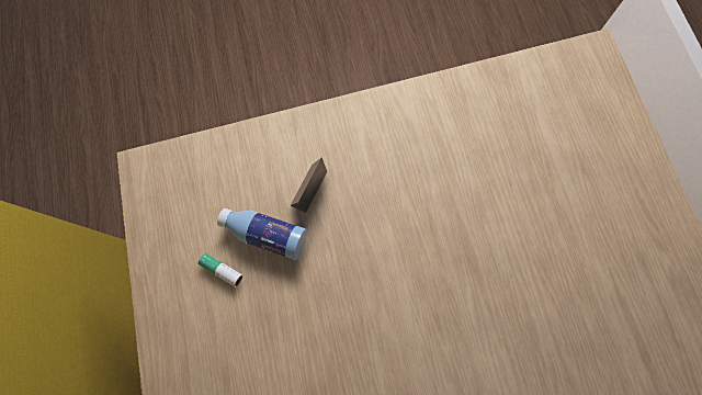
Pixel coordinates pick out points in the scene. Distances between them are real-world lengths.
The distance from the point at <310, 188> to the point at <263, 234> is 10 centimetres.
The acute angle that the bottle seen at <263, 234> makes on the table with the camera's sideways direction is 19°.
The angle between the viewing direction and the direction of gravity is 16°.
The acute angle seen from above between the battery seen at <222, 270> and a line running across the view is 30°.
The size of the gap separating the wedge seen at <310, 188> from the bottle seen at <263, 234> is 3 centimetres.
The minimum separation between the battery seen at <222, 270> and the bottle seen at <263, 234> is 4 centimetres.
